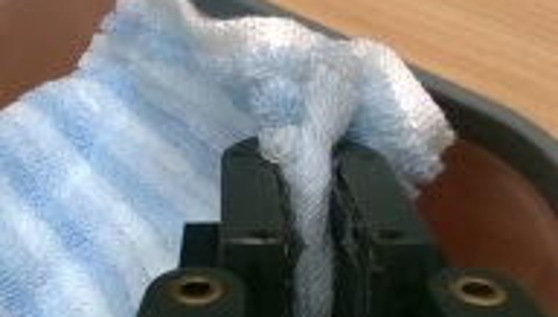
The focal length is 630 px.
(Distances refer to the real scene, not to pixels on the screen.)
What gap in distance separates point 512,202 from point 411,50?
0.155 meters

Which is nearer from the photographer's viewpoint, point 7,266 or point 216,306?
point 216,306

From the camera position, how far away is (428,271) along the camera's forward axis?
0.076 meters

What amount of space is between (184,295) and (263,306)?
0.013m

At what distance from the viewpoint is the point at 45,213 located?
0.444ft

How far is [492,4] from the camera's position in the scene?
1.003 ft

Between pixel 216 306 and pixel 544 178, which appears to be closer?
pixel 216 306

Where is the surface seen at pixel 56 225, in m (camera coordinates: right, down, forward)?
(-0.048, 0.014, 0.134)

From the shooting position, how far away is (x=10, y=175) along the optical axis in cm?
14.0

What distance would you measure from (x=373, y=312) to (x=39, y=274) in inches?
3.02

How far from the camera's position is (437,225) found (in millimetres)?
164

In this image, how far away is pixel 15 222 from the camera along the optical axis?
0.132 metres

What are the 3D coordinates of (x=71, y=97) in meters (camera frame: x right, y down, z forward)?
(-0.054, -0.016, 0.159)

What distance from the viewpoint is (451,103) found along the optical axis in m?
0.145

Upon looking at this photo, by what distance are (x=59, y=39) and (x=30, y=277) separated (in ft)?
0.383

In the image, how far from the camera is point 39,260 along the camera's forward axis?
0.127 m

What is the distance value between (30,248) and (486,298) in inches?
3.72

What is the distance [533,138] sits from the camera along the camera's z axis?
0.134 meters

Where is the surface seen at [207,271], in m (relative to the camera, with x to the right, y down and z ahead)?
(-0.008, 0.013, 0.072)

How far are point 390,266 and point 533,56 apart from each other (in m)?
0.234
